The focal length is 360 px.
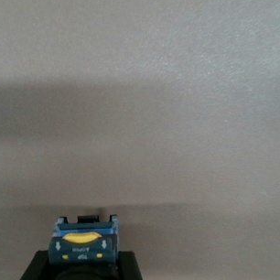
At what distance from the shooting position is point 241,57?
0.189m

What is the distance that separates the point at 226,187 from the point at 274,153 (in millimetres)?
31

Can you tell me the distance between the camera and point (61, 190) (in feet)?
0.641

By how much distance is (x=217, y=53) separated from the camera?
0.188 metres

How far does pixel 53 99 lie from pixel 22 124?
0.072 ft

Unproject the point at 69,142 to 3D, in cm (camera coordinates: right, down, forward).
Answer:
(-3.8, 0.2, 19.1)

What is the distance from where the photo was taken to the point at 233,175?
0.657 ft

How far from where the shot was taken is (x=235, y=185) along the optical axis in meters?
0.201

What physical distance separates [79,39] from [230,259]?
14.9 cm

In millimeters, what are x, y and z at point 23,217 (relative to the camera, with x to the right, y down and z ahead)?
(-67, 44, 197)

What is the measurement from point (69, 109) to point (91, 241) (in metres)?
0.071

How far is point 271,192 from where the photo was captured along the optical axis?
8.01 inches

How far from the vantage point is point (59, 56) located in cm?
18.2

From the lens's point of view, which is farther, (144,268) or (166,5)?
(144,268)

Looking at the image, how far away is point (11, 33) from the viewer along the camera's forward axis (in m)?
0.178

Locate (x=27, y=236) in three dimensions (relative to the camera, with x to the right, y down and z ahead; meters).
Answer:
(-0.065, 0.056, 0.199)

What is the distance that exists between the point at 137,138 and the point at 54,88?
52mm

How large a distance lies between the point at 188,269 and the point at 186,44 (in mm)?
127

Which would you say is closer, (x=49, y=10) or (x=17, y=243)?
(x=49, y=10)

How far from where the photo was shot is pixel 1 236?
7.80 inches
